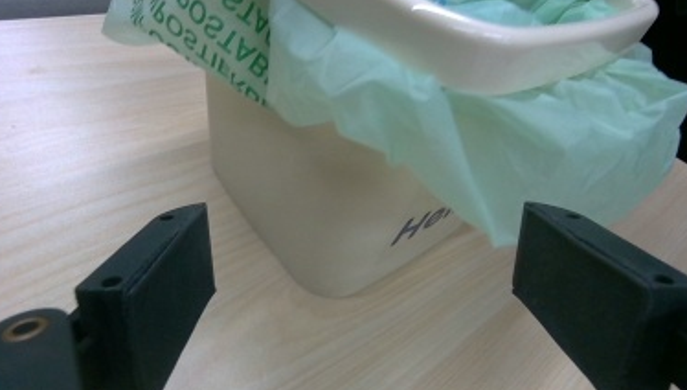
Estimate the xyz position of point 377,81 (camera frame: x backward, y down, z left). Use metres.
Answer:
(-0.102, -0.029, -0.009)

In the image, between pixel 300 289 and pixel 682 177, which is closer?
pixel 300 289

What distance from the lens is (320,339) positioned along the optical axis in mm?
201

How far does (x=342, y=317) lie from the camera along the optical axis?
212 millimetres

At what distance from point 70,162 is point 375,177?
198 millimetres

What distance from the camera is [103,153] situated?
0.250 meters

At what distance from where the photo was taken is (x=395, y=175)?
157 mm

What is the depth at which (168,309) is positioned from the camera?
75 millimetres

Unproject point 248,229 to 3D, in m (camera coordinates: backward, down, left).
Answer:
(-0.238, 0.020, 0.057)

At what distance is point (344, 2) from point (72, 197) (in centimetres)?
19.9

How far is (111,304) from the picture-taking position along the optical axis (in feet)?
0.202

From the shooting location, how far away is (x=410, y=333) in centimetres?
21.5

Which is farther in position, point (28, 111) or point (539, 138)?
point (28, 111)

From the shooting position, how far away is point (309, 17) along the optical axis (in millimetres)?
118

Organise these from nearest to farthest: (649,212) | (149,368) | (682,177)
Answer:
(149,368) → (649,212) → (682,177)

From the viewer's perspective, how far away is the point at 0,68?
0.920 feet

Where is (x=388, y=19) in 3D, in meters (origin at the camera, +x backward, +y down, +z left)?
(-0.104, -0.046, -0.012)

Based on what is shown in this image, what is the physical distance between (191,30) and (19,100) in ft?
0.665

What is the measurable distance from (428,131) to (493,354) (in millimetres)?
165

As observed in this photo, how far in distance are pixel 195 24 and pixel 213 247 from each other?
0.123 metres

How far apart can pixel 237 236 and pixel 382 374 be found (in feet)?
0.359

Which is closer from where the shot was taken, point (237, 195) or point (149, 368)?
point (149, 368)

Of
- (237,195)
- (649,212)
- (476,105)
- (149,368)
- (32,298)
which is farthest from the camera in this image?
(649,212)
